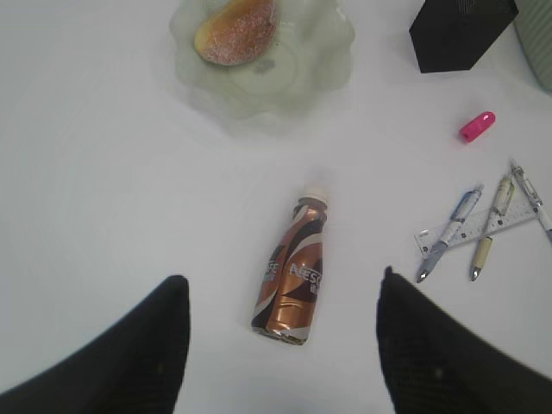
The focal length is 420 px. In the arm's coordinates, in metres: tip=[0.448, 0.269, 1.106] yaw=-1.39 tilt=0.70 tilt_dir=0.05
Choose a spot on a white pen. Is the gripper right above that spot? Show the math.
White pen: pixel (470, 198)
Where the gripper would land: (243, 327)
Error right in the image ~ 0.263 m
Error up in the image ~ 0.148 m
Image right, in the arm's axes = (cos(yaw), sin(yaw)) = (cos(-1.39), sin(-1.39)) = (0.180, -0.984)
Image up, in the arm's axes = (-sin(yaw), cos(yaw)) = (0.984, 0.180)
Move = error right * image right + error up * image up = 0.263 * (0.180, -0.984) + 0.148 * (0.984, 0.180) = (0.193, -0.232) m
New position = tip + move = (0.448, 0.269) + (0.193, -0.232) = (0.641, 0.037) m
Distance to move = sqrt(0.193**2 + (-0.232)**2) = 0.302 m
Lined up (within 0.02 m)? 0.302 >= 0.02, so no
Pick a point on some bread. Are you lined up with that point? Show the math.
Bread: pixel (238, 34)
Where the gripper would land: (243, 327)
Error right in the image ~ -0.018 m
Error up in the image ~ 0.324 m
Image right, in the arm's axes = (cos(yaw), sin(yaw)) = (cos(-1.39), sin(-1.39)) = (0.180, -0.984)
Image up, in the arm's axes = (-sin(yaw), cos(yaw)) = (0.984, 0.180)
Move = error right * image right + error up * image up = -0.018 * (0.180, -0.984) + 0.324 * (0.984, 0.180) = (0.316, 0.076) m
New position = tip + move = (0.448, 0.269) + (0.316, 0.076) = (0.764, 0.345) m
Distance to move = sqrt(0.316**2 + 0.076**2) = 0.325 m
Lined up (within 0.02 m)? 0.325 >= 0.02, so no
